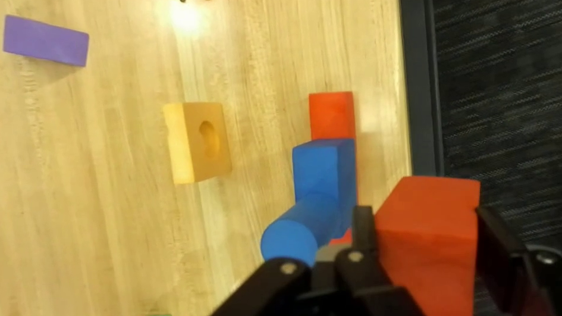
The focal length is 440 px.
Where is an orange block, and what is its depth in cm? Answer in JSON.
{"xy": [426, 222], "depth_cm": 15.4}
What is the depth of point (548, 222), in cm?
138.0
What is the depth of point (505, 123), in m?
1.35
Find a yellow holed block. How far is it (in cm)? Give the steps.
Pixel: (199, 148)
Edge pixels: (191, 102), (203, 179)
Span in pixels = sqrt((203 - 191)^2 + (179 - 102)^2) = 78 px
True span: about 7.3 cm
Depth = focal length * true span / span in pixels = 440 * 7.3 / 78 = 41.2 cm
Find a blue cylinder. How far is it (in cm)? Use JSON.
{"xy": [302, 230], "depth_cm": 26.9}
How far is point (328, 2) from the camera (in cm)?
42.6
